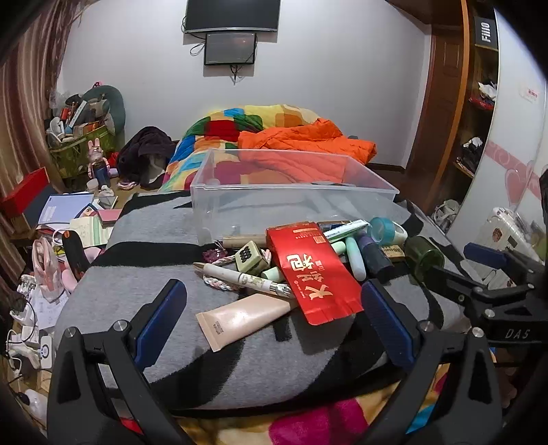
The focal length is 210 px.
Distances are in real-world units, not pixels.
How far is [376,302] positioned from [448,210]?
169.1 cm

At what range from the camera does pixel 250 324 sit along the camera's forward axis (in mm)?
149

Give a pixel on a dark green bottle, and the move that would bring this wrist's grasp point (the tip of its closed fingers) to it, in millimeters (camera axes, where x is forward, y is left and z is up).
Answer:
[424,255], offset (57, -166, -3)

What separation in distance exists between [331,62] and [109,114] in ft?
6.416

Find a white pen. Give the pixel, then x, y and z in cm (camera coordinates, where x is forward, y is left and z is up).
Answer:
[239, 276], at (18.0, 3.0, -4.9)

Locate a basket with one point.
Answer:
(79,147)

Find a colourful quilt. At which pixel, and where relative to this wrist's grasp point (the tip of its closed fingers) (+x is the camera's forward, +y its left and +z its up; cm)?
(236, 119), offset (75.2, 17.4, 50.1)

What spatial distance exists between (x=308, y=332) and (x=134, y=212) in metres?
0.301

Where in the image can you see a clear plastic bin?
(239, 208)

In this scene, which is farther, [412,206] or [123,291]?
[412,206]

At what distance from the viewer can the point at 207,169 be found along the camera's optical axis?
0.906 feet

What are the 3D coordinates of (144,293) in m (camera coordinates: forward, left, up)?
(0.165, 0.124, -0.069)

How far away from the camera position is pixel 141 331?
0.060 metres

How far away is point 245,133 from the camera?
2.655ft

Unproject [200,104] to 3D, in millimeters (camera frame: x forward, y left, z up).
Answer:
(1503, 620, 979)

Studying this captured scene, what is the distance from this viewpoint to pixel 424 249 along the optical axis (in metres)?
0.194

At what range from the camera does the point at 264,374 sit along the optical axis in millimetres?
120

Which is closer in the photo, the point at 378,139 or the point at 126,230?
the point at 126,230

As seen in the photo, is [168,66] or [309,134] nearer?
[309,134]

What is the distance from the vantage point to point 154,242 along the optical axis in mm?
225

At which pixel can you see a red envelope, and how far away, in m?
[311,270], 0.177 m

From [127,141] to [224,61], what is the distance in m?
1.117

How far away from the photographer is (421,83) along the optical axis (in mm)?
1562
